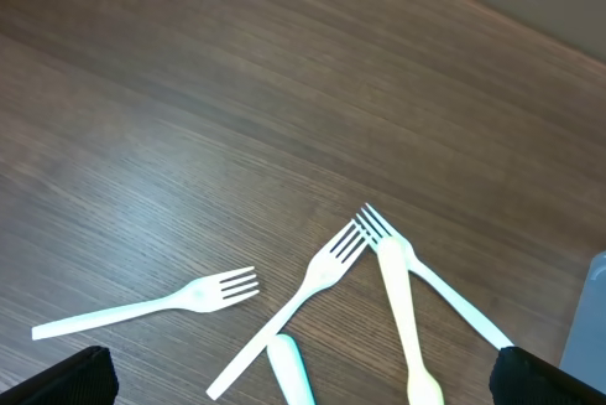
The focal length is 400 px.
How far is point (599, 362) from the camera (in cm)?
28.8
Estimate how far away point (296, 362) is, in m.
0.297
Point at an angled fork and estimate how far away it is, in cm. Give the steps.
Position in the image: (209, 295)
Edges: (32, 338), (257, 282)
Apparent span = sqrt((257 - 32)**2 + (338 - 282)**2) = 232 px
Actual span ~ 16.8 cm
Depth = focal length * actual span / apparent span = 400 * 16.8 / 232 = 29.0 cm
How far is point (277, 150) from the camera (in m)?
0.352
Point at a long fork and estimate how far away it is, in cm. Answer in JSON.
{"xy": [338, 254], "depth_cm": 32.8}
